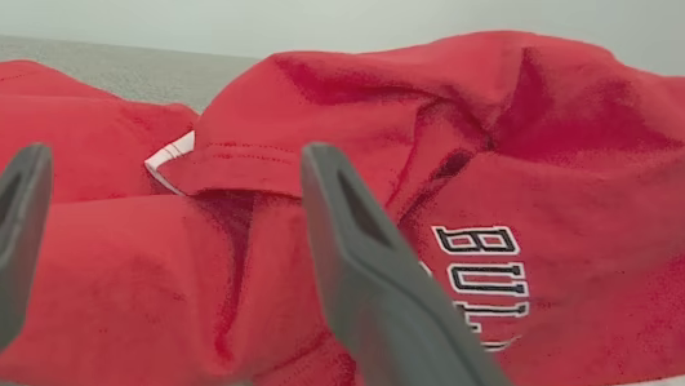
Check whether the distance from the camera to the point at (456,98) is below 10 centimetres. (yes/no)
No
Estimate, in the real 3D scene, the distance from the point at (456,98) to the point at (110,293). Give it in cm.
Approx. 13.1 centimetres
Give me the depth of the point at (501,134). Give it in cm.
Approx. 23.9 centimetres
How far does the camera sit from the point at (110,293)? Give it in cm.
Approx. 19.0 centimetres
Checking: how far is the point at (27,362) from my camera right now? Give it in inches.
Approx. 7.0 inches
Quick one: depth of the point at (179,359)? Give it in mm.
Approx. 201 millimetres
